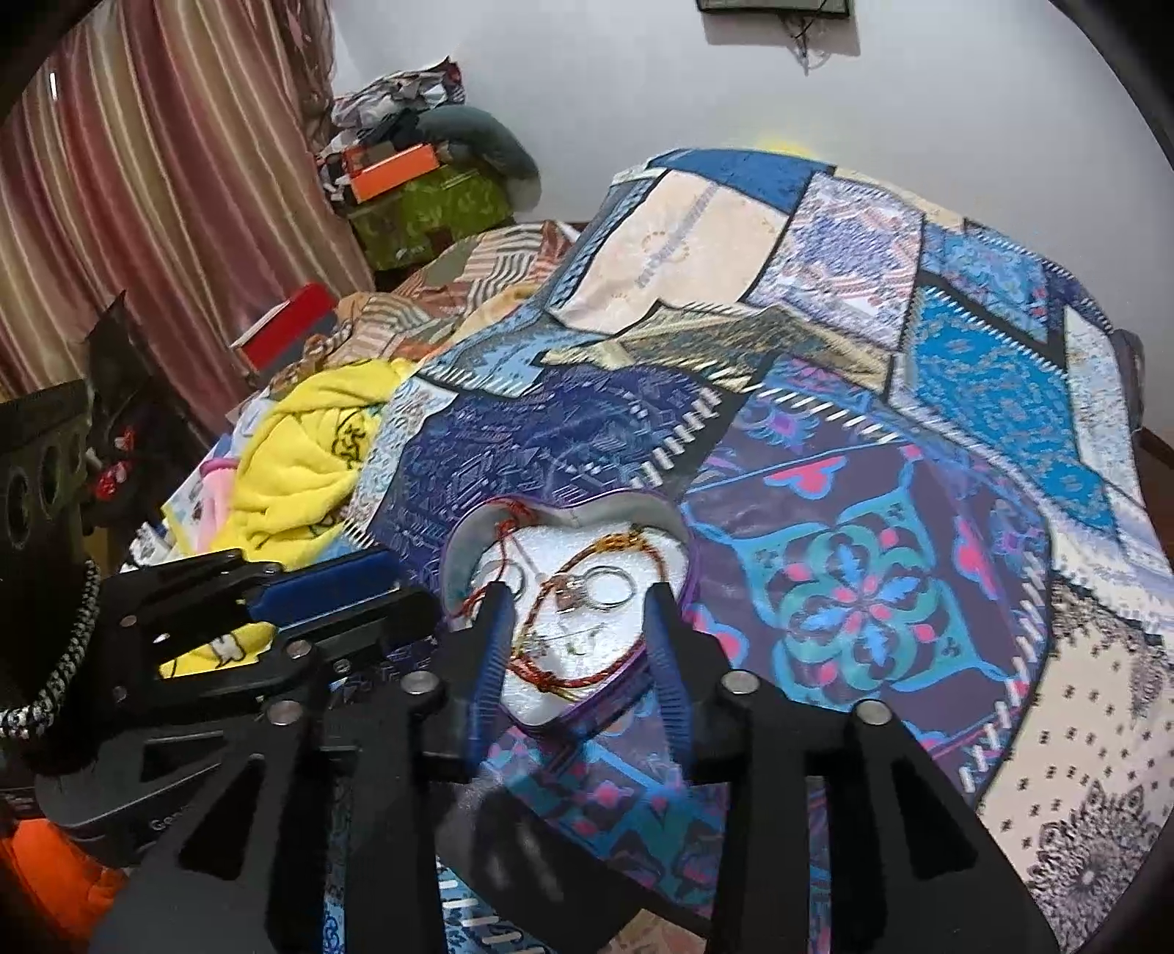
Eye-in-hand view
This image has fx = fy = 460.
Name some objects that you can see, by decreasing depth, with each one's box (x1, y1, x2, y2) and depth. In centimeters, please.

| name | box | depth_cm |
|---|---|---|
| dark green pillow | [417, 104, 539, 179] | 110.5 |
| orange box | [351, 144, 440, 203] | 107.9 |
| red box | [232, 283, 337, 371] | 93.4 |
| yellow cloth | [161, 359, 416, 677] | 40.0 |

